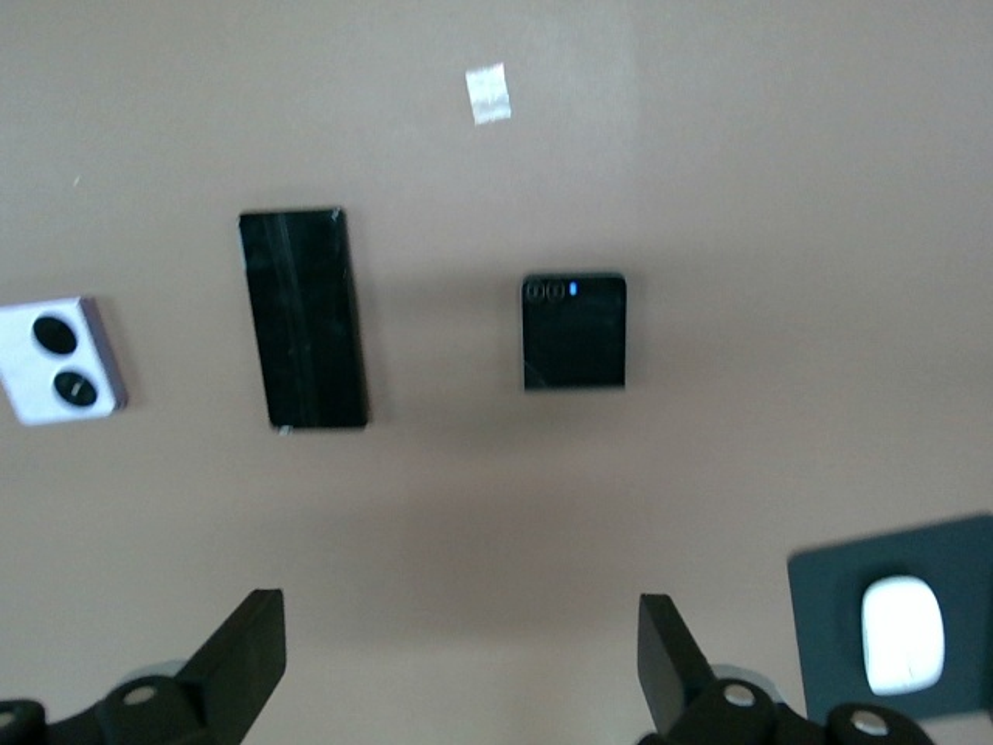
The distance from the camera to the phone located at 298,259 comes out to 40.1 centimetres.
The breadth of the phone located at 298,259 is about 7.3 centimetres.
From one end to the other, the phone located at 298,259 is roughly 15.3 centimetres.
